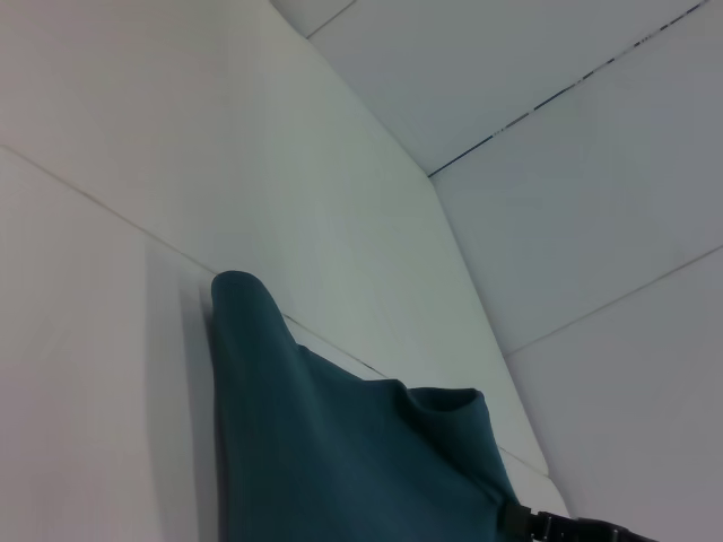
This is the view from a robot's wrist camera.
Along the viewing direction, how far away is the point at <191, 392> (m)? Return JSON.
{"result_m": 0.364}
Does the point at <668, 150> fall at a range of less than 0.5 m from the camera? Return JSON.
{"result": false}
